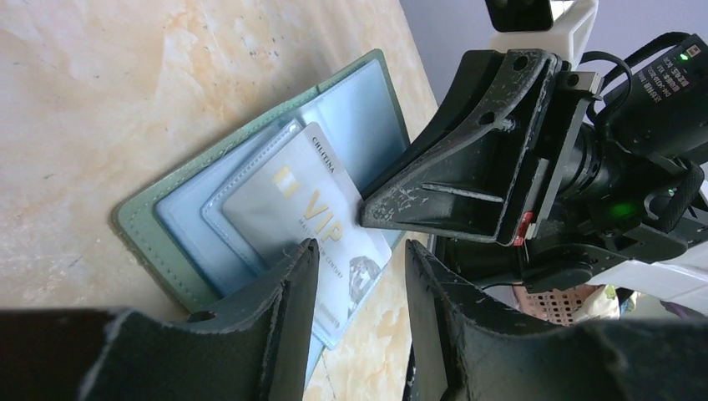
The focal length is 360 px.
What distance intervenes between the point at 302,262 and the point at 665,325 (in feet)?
0.311

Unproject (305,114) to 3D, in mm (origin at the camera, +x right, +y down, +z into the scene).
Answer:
(-23, -36, 153)

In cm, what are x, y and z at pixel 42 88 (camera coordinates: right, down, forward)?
(-8.3, -2.9, 9.3)

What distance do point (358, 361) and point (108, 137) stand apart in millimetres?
162

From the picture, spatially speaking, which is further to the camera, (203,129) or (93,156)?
(203,129)

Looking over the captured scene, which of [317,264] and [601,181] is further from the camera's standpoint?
[601,181]

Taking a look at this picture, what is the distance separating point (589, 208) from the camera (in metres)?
0.275

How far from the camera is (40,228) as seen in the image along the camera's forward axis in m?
0.086

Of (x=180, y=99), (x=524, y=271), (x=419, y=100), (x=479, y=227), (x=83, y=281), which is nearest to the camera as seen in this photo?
(x=83, y=281)

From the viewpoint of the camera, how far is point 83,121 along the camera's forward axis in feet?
0.328

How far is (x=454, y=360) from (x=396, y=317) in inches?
7.64

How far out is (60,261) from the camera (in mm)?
89

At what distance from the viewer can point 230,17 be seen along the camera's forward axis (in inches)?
6.47

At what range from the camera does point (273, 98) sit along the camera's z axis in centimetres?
18.1

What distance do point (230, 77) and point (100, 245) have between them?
0.090 m

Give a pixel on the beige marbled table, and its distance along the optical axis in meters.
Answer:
[126, 84], 0.113 meters

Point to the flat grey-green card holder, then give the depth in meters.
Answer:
[143,225], 0.107 meters

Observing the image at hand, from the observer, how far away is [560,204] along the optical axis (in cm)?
30.6

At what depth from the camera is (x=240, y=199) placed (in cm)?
13.0
